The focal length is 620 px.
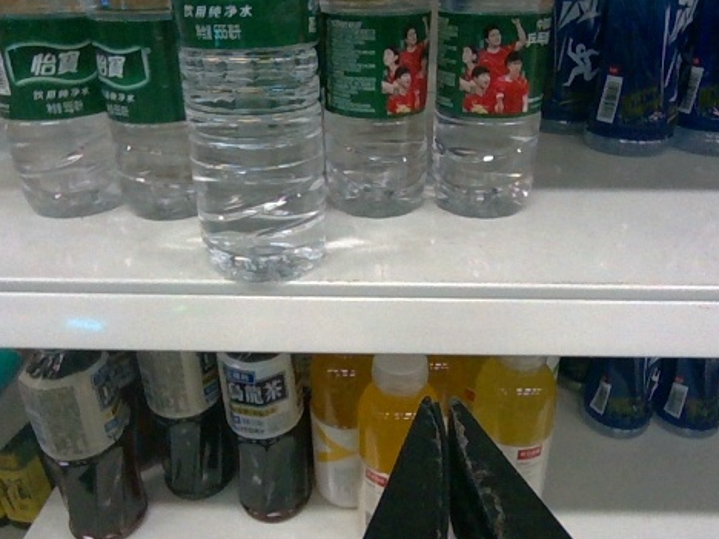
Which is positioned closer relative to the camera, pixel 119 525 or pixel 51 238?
pixel 51 238

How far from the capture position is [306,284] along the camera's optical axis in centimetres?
30.8

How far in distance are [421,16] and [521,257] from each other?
14.1 cm

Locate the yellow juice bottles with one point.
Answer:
[397,429]

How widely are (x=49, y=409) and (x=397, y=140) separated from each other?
1.033 feet

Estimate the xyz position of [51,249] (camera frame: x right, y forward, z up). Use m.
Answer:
(-0.173, 0.349, 0.011)

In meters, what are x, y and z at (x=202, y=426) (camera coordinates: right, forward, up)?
(-0.133, 0.521, -0.133)

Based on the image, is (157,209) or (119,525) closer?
(157,209)

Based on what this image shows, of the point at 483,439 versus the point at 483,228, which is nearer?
the point at 483,439

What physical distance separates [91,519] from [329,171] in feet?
1.160

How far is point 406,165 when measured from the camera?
1.202 feet

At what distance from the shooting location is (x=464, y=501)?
3.08 inches

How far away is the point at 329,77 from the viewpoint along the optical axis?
347 millimetres

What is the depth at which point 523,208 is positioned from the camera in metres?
0.391

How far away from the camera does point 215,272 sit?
0.319 m

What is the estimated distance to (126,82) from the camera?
1.107ft

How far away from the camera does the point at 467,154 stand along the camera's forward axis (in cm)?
35.9

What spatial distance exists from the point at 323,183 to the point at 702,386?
0.482 metres
